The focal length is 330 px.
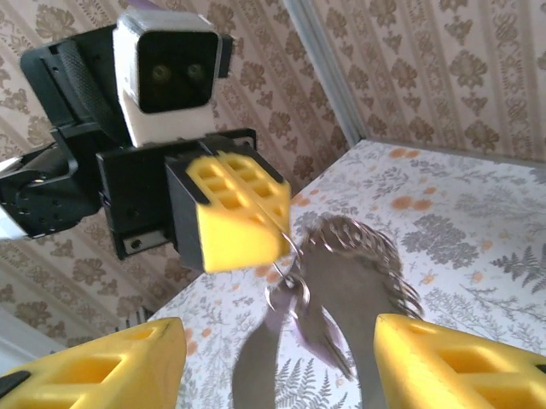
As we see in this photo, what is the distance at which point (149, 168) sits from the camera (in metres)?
0.176

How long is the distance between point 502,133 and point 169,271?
2.525 ft

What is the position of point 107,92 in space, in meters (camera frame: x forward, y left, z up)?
(0.214, 0.109, 0.073)

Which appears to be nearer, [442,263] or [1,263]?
[442,263]

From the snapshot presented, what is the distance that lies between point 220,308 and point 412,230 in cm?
39.5

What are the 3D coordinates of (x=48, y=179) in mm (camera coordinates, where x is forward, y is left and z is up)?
(245, 169, 18)

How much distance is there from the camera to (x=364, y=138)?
36.93 inches

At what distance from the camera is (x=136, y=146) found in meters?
0.175

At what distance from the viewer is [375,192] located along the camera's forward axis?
0.703m

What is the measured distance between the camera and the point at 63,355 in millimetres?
69

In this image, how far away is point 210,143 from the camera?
18.6 cm

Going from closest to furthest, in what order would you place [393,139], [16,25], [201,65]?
[201,65], [16,25], [393,139]

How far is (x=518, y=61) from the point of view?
19.54 inches

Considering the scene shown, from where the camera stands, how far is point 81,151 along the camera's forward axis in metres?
0.245

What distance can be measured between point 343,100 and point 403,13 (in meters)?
0.305

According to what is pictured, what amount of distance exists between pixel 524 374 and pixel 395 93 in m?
0.773

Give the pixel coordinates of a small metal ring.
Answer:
(287, 294)
